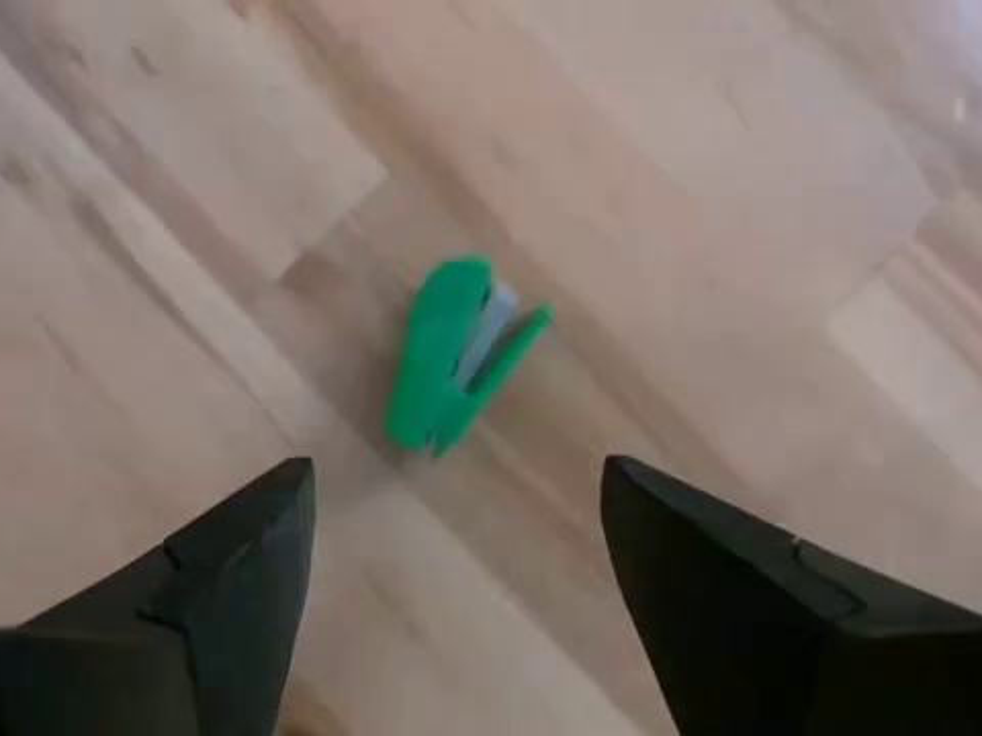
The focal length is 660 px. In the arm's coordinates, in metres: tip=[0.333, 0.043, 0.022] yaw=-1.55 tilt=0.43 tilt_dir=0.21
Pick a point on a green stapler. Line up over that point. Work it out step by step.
Green stapler: at (459, 383)
Going straight down, the gripper lands at: (466, 464)
Offset right in the image ≈ -0.002 m
Offset up in the image ≈ 0.016 m
Image right, in the arm's axes = (cos(yaw), sin(yaw)) = (cos(-1.55), sin(-1.55)) = (0.021, -1.000)
Image up, in the arm's axes = (-sin(yaw), cos(yaw)) = (1.000, 0.021)
Move = offset right · image right + offset up · image up = -0.002 · (0.021, -1.000) + 0.016 · (1.000, 0.021) = (0.016, 0.002) m
Target = tip + move = (0.333, 0.043) + (0.016, 0.002) = (0.349, 0.045) m
Length of the move = √(0.016² + 0.002²) = 0.016 m
Already lined up (within 0.02 m)? 0.016 < 0.02, so yes
